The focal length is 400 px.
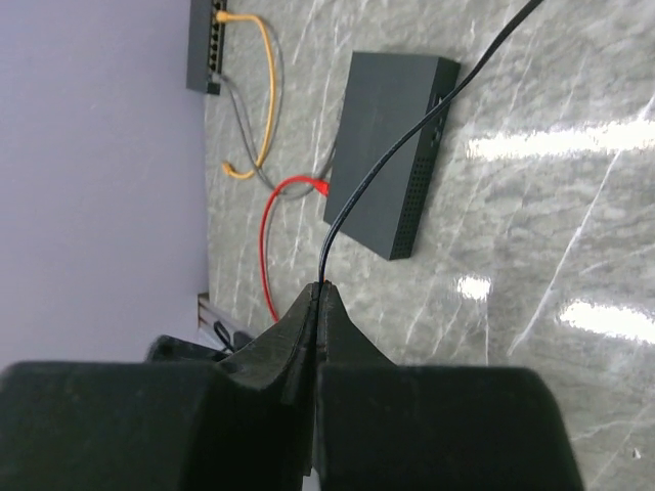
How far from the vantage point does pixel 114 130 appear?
682 millimetres

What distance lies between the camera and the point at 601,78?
22.2 centimetres

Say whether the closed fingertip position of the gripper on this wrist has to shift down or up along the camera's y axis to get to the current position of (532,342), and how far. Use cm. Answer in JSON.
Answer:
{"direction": "down", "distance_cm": 4.7}

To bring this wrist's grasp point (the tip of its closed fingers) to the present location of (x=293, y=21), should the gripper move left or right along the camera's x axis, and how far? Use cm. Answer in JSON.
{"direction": "left", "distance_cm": 4.4}

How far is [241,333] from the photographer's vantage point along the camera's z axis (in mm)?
641

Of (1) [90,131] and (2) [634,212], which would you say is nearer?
(2) [634,212]

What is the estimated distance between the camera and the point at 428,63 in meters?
0.285

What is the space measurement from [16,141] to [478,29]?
67.2 centimetres

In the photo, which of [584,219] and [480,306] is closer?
[584,219]

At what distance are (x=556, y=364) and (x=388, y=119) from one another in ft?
0.696

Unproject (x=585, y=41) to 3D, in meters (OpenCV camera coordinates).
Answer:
(0.143, -0.115, 0.227)

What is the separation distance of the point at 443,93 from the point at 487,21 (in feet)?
0.175

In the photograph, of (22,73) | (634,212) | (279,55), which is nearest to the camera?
(634,212)

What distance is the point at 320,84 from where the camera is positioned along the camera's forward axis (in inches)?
17.04

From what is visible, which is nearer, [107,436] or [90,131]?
[107,436]

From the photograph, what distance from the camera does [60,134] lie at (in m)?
0.639

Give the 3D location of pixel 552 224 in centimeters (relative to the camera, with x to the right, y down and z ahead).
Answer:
(13.5, -1.2, 24.9)

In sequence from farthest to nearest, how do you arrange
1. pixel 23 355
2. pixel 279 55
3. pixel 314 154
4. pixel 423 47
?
pixel 23 355 > pixel 279 55 > pixel 314 154 > pixel 423 47

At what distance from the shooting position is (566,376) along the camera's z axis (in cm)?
24.8

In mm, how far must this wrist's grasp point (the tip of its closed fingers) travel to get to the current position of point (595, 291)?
177

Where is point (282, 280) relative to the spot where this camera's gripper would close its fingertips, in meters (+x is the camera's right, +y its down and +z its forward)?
(-0.063, 0.031, 0.379)

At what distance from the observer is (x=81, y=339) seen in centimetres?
69.2

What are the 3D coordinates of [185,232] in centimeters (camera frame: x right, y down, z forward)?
(-28.7, -2.1, 77.2)

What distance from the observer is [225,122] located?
2.121 ft

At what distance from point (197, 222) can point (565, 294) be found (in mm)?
678

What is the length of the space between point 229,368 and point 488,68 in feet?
0.914

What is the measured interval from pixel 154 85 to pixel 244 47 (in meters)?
0.233
